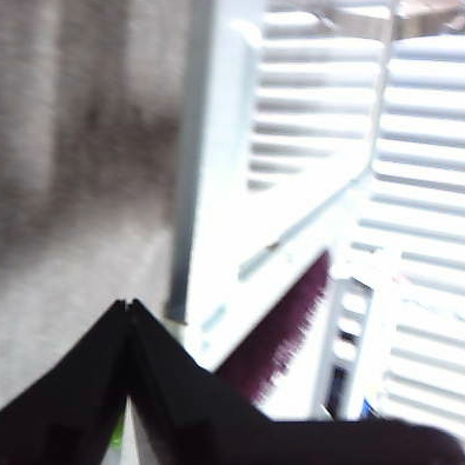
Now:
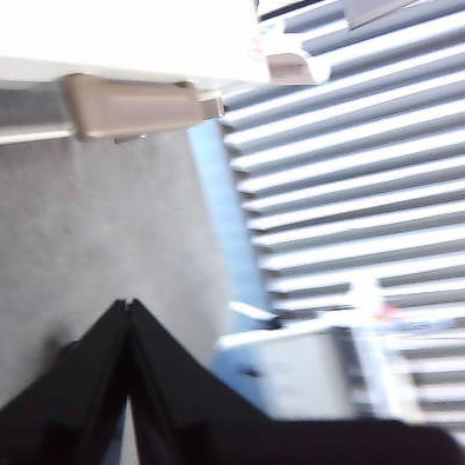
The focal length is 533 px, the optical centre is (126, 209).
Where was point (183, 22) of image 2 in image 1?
out of view
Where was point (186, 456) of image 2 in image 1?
on the gripper
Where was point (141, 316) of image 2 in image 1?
on the gripper
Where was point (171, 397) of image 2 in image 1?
on the gripper
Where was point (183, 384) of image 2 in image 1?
on the gripper
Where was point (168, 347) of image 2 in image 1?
on the gripper
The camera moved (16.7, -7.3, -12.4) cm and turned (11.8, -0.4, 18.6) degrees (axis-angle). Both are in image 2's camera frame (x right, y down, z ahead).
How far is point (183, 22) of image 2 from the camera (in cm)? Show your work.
In image 1: out of view, so can't triangulate
Depth by eye ≈ 27.9 cm
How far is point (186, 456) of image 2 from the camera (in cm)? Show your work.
In image 1: it moves with the camera, so can't triangulate
Depth by eye ≈ 6.4 cm
